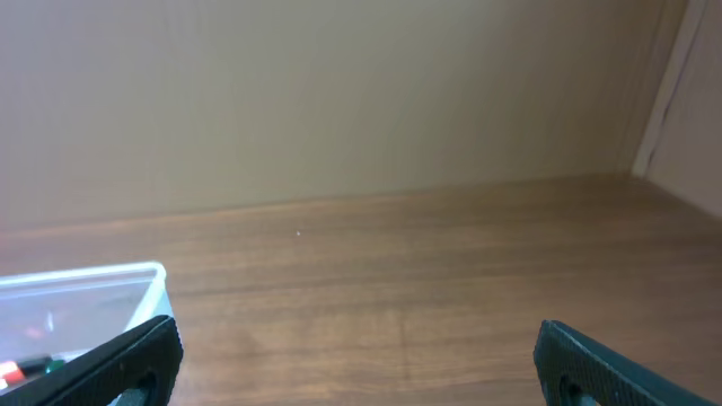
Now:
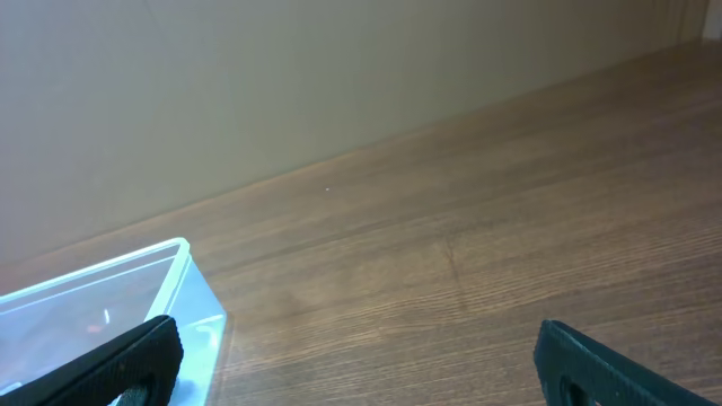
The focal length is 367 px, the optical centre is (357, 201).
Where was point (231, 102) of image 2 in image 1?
[224, 131]
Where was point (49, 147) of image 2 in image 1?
[22, 130]
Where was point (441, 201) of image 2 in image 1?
[401, 270]
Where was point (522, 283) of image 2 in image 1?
[460, 364]
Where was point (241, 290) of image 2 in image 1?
[199, 320]
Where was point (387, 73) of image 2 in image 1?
[373, 139]
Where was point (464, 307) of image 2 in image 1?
[407, 377]
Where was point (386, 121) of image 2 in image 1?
[363, 180]
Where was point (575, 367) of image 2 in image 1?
on the gripper
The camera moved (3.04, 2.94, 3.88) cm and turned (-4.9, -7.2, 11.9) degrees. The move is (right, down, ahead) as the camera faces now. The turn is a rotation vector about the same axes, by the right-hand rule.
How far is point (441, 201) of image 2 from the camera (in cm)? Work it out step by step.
Same point in image 1: (401, 270)
Lens distortion: small
Corrected for the turn = (401, 270) rotated by (4.9, 7.2, -11.9) degrees = (458, 224)
Parallax in y = 224 − 201 = 23 px
Pixels from centre = 224 − 201 = 23 px
Depth = (focal length × move down − pixels from centre × move ahead) ÷ parallax = (367 × 2.94 − 23 × 3.88) ÷ 23 = (1078.98 − 89.24) ÷ 23 = 989.74 ÷ 23 = 43.0 cm
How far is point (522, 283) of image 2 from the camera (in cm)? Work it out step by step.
Same point in image 1: (460, 364)
Lens distortion: small
Corrected for the turn = (460, 364) rotated by (4.9, 7.2, -11.9) degrees = (537, 305)
Parallax in y = 305 − 283 = 22 px
Pixels from centre = 305 − 201 = 104 px
Depth = (focal length × move down − pixels from centre × move ahead) ÷ parallax = (367 × 2.94 − 104 × 3.88) ÷ 22 = (1078.98 − 403.52) ÷ 22 = 675.46 ÷ 22 = 30.7 cm
